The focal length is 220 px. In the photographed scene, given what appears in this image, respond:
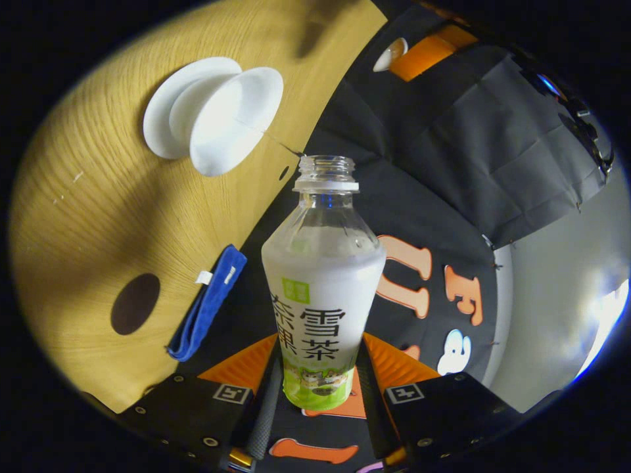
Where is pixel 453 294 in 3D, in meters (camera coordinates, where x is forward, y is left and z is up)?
(0.608, -0.501, -0.235)

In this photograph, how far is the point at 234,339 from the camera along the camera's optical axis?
1.185ft

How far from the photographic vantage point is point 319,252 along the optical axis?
77 millimetres

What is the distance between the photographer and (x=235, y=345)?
355 millimetres

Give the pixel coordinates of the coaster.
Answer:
[135, 303]

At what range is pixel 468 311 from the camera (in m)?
0.60

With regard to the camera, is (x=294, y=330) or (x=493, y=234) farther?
(x=493, y=234)

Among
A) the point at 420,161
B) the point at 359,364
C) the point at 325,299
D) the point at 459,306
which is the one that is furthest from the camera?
the point at 420,161

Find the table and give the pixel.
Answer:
[93, 217]

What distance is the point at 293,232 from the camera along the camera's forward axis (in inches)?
3.32

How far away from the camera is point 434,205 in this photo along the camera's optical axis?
0.72 metres

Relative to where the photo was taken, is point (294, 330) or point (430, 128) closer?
point (294, 330)

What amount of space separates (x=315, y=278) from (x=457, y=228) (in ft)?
3.00

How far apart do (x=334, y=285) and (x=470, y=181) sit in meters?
0.95

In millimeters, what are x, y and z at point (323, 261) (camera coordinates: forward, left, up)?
(74, -3, -10)

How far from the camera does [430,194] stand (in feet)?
2.42

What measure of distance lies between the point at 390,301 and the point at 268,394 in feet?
1.64

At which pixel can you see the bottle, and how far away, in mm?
[323, 282], 74 mm

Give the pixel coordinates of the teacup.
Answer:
(232,118)

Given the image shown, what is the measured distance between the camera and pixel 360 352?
0.355 feet

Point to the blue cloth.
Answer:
(208, 309)
